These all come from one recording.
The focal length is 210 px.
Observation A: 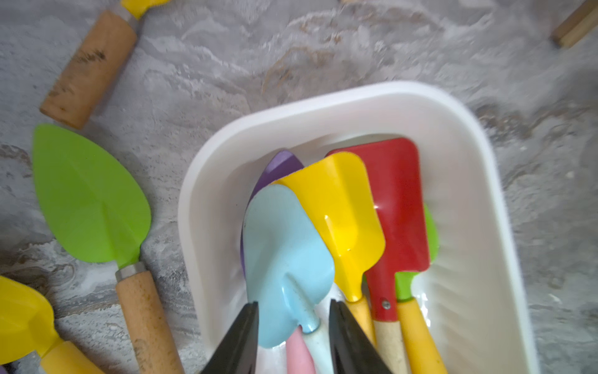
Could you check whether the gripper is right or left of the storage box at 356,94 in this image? left
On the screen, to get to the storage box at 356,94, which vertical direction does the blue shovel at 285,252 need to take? up
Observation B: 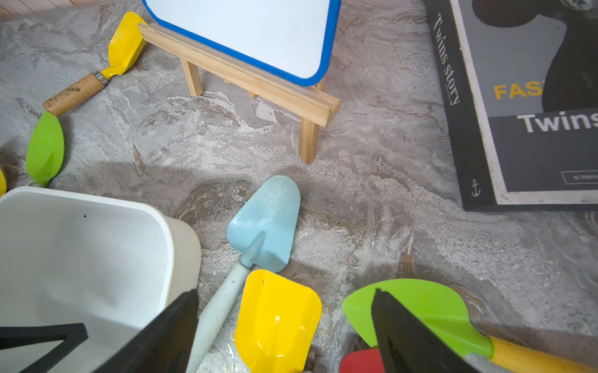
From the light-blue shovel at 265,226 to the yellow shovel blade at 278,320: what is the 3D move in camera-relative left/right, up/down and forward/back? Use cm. 1 right, 8 down, 3 back
